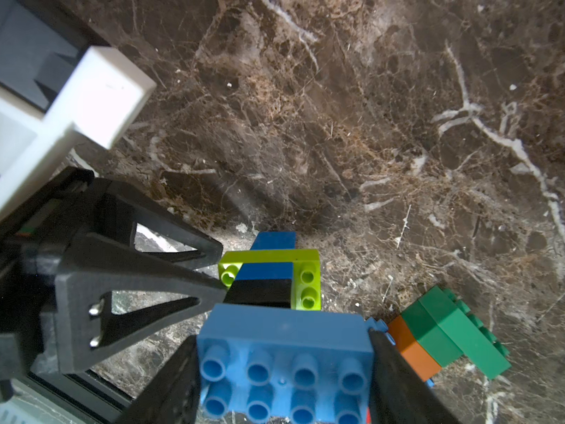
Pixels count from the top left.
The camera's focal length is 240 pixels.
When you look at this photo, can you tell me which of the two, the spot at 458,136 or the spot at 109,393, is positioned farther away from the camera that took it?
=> the spot at 109,393
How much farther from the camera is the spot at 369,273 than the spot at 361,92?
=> 1.2 inches
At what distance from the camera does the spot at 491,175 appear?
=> 7.1 inches
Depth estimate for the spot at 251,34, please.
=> 6.7 inches
